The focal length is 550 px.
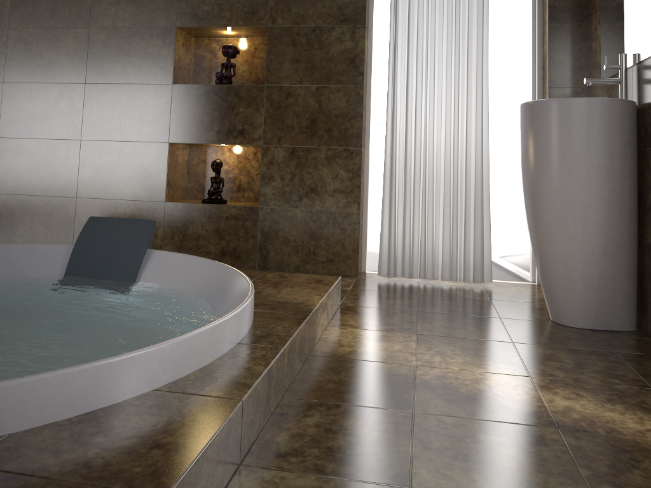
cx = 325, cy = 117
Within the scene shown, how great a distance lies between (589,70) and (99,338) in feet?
8.54

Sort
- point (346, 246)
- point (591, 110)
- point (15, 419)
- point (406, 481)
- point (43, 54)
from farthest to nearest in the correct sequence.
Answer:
point (43, 54)
point (346, 246)
point (591, 110)
point (406, 481)
point (15, 419)

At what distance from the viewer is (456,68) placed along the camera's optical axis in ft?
9.91

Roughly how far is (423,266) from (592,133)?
1.21 metres

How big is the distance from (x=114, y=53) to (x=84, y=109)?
0.40 meters

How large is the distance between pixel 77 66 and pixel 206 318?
7.50 ft

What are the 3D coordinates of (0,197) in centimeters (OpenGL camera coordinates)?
(-207, -51, -349)

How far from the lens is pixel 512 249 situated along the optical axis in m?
3.46

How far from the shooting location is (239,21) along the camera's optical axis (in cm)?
332

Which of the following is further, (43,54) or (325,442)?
(43,54)

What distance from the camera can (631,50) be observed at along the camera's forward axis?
7.55 ft

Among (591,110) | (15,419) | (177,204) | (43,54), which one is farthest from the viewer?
(43,54)

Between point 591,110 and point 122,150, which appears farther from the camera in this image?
point 122,150

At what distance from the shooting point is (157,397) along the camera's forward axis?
1.10m

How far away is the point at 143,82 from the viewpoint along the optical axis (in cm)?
339

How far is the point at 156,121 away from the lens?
3354mm

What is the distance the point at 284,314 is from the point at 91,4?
2608 mm

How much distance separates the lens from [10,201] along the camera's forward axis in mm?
3477

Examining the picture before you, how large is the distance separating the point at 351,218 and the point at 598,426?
1.86 metres

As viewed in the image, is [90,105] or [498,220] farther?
[498,220]

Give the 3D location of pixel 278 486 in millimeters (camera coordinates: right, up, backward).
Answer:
(-88, -684, -1019)

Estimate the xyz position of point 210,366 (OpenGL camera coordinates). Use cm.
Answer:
(-27, -58, -127)

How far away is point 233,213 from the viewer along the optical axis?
321 centimetres
